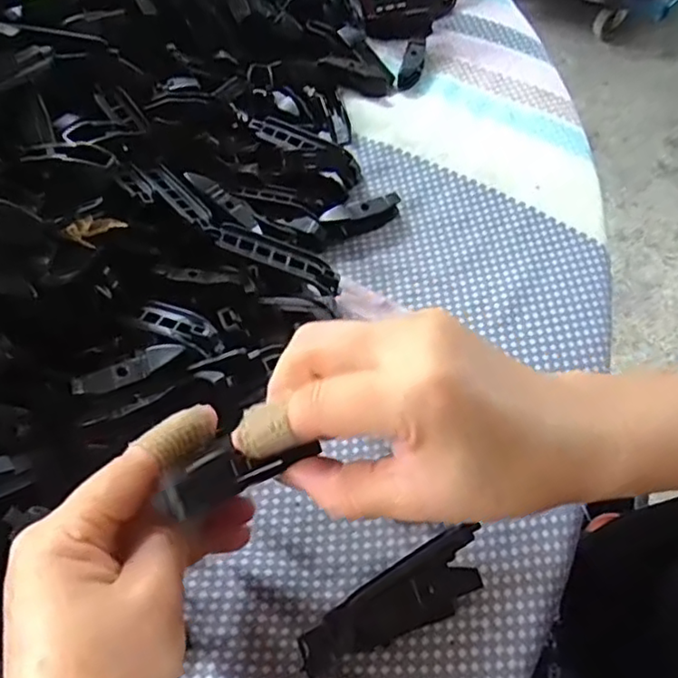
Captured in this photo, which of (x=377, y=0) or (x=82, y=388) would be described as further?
(x=377, y=0)

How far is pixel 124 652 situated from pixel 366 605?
0.089 m

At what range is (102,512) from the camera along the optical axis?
20.5cm

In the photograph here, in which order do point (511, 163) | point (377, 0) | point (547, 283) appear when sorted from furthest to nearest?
point (377, 0), point (511, 163), point (547, 283)

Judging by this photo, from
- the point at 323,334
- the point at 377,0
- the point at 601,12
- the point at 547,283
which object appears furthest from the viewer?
the point at 601,12

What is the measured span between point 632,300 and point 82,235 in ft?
4.162

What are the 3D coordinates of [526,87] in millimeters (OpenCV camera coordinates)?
(134, -180, 443)

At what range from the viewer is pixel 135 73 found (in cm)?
37.3

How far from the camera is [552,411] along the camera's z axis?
20.9 cm

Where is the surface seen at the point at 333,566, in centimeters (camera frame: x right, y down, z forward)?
(-0.3, 10.0, 27.4)

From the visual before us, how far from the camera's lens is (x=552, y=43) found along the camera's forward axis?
177.4 centimetres

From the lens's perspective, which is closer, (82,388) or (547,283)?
(82,388)

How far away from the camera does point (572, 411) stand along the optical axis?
0.212m

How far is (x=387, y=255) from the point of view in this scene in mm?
366

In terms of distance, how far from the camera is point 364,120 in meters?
0.424

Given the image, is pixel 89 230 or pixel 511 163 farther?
pixel 511 163

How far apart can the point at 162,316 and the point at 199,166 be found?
0.347 feet

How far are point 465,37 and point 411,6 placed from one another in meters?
0.050

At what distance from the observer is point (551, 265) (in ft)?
1.172

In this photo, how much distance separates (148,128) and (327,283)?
14.2 cm

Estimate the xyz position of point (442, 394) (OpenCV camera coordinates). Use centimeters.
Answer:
(3.1, 1.7, 18.8)

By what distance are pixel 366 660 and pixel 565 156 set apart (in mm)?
321

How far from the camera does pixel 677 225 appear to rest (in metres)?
1.409
